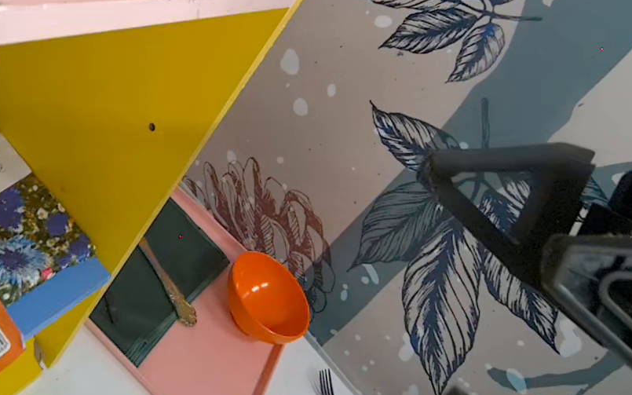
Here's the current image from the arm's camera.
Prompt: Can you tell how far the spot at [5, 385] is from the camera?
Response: About 44.0 cm.

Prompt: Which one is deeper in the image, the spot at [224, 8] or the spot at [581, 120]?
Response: The spot at [581, 120].

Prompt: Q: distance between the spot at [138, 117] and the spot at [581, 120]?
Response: About 49.3 cm.

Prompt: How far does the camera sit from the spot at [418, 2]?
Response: About 66.9 cm.

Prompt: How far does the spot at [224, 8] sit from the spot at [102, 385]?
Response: About 42.1 cm.

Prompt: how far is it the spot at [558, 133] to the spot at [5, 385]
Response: About 61.4 cm.

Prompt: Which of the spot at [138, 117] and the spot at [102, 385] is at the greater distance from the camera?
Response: The spot at [102, 385].

